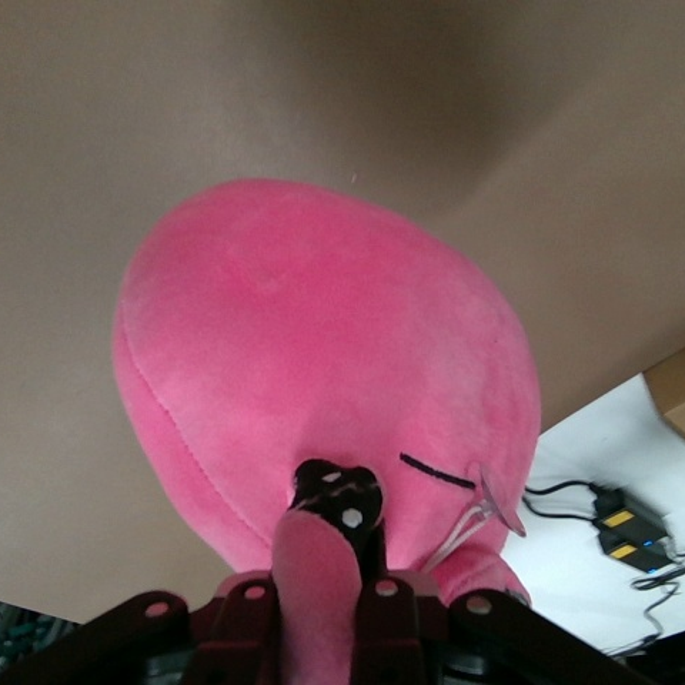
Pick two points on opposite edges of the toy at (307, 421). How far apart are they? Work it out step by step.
True size ~ 16.0 cm
Edges: (164, 487), (518, 324)
Size in pixels = sqrt((518 - 164)**2 + (487 - 324)**2) = 390 px
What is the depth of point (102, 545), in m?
0.779
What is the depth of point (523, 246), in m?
0.468
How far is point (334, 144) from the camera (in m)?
0.412
